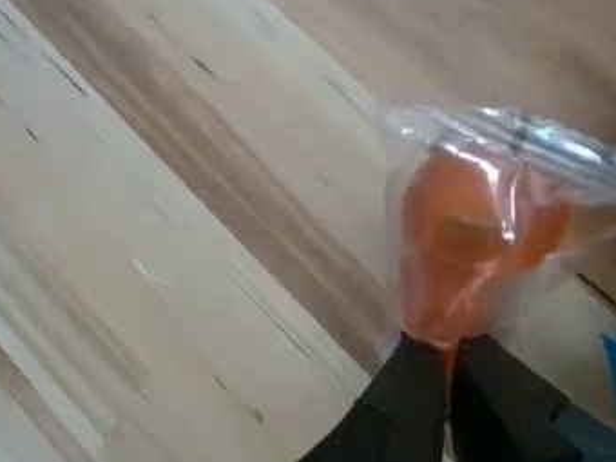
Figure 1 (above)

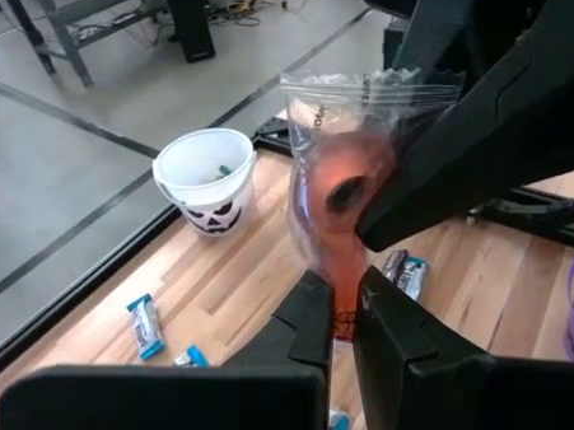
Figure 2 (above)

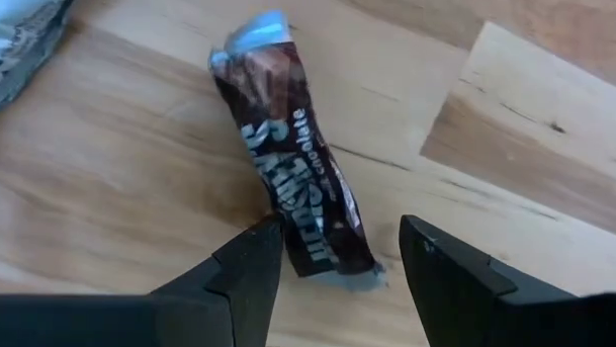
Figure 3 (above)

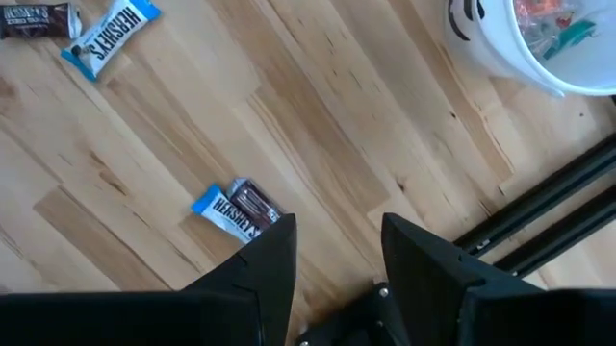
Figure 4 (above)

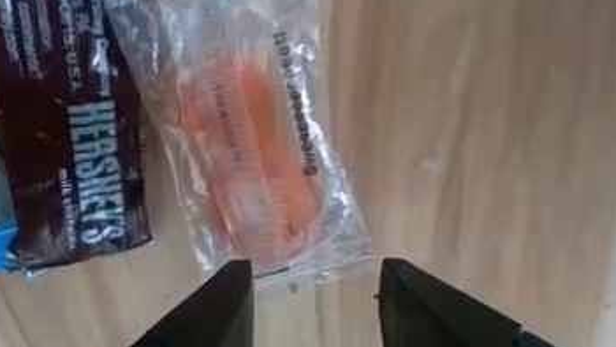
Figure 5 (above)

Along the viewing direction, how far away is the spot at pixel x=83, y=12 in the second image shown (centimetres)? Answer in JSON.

{"estimate_cm": 309.1}

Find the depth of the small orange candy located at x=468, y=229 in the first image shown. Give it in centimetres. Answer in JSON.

{"estimate_cm": 9.6}

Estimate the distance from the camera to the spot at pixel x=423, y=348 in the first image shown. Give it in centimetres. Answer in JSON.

{"estimate_cm": 9.2}

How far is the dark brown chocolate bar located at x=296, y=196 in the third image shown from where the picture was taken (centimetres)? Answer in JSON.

{"estimate_cm": 8.9}

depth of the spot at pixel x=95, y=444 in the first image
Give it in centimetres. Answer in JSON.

{"estimate_cm": 16.4}

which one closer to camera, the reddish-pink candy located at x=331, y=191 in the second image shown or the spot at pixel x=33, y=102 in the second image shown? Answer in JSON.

{"estimate": "reddish-pink candy located at x=331, y=191 in the second image shown"}

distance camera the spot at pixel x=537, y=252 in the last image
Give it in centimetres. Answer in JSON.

{"estimate_cm": 12.5}

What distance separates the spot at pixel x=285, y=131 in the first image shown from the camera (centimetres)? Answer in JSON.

{"estimate_cm": 11.6}

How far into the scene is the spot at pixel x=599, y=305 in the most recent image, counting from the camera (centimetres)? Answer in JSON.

{"estimate_cm": 13.1}

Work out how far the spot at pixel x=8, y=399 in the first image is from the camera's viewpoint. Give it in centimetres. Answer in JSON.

{"estimate_cm": 17.9}

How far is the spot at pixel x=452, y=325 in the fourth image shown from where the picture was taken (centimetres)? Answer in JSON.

{"estimate_cm": 6.2}

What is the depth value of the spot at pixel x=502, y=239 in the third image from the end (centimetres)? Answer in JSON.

{"estimate_cm": 11.8}

